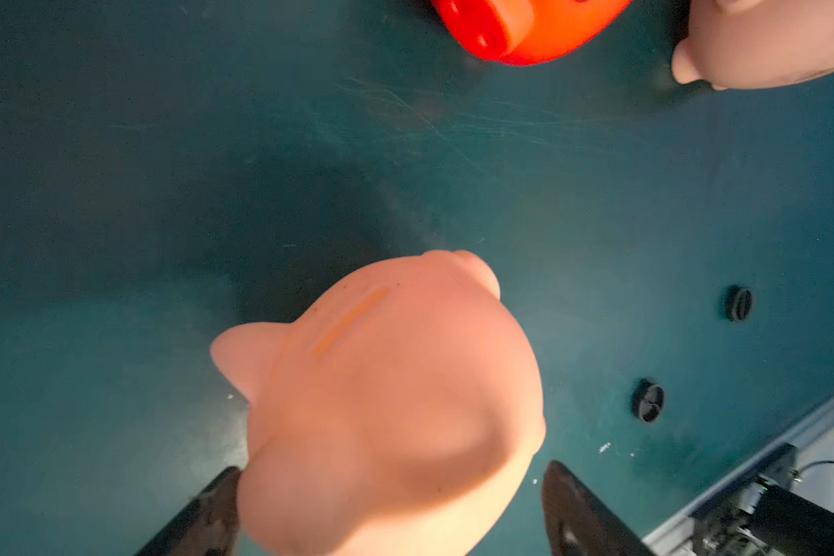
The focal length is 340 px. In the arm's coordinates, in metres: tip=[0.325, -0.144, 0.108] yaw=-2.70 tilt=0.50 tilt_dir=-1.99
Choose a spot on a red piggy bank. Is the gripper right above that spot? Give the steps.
Red piggy bank: pixel (523, 4)
Spot straight below the gripper: (324, 342)
Gap right in the image ≈ 0.061 m
Gap up in the image ≈ 0.134 m
Image right, in the arm's axes = (cos(yaw), sin(yaw)) = (cos(-2.70), sin(-2.70)) = (-0.904, -0.427)
Image up, in the arm's axes = (-sin(yaw), cos(yaw)) = (0.427, -0.904)
Move = gap right × image right + gap up × image up = 0.061 × (-0.904, -0.427) + 0.134 × (0.427, -0.904) = (0.002, -0.147) m
New position = tip + move = (0.325, -0.144) + (0.002, -0.147) = (0.327, -0.291) m
Length of the move = √(0.002² + (-0.147)²) = 0.147 m
Lined up (within 0.02 m)? 0.147 ≥ 0.02, so no
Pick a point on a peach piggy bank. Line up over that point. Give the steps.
Peach piggy bank: pixel (785, 10)
Spot straight below the gripper: (324, 342)
Gap right in the image ≈ 0.241 m
Gap up in the image ≈ 0.166 m
Image right, in the arm's axes = (cos(yaw), sin(yaw)) = (cos(-2.70), sin(-2.70)) = (-0.904, -0.427)
Image up, in the arm's axes = (-sin(yaw), cos(yaw)) = (0.427, -0.904)
Move = gap right × image right + gap up × image up = 0.241 × (-0.904, -0.427) + 0.166 × (0.427, -0.904) = (-0.147, -0.253) m
New position = tip + move = (0.325, -0.144) + (-0.147, -0.253) = (0.178, -0.397) m
Length of the move = √((-0.147)² + (-0.253)²) = 0.293 m
Lined up before the move (within 0.02 m)? 0.293 ≥ 0.02, so no
